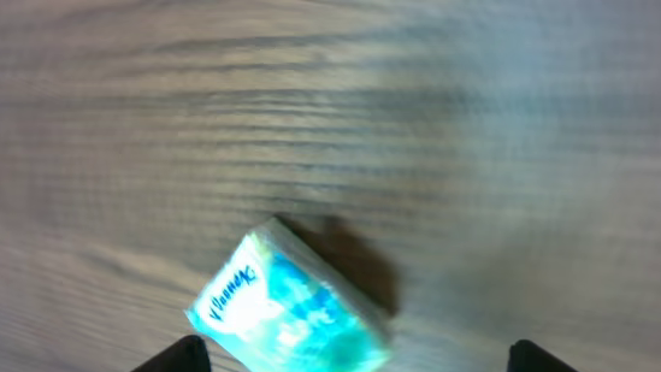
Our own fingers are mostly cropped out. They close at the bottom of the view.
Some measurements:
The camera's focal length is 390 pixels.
Along the line the hand is pointing, how far ahead of the fingertips does the teal packet at (281, 311) lie?
(A) 1.7 centimeters
(B) 2.9 centimeters
(C) 4.9 centimeters
(D) 1.0 centimeters
Answer: (C)
gripper has to go left to reach the teal packet at (281, 311)?
(A) No
(B) Yes
Answer: (B)
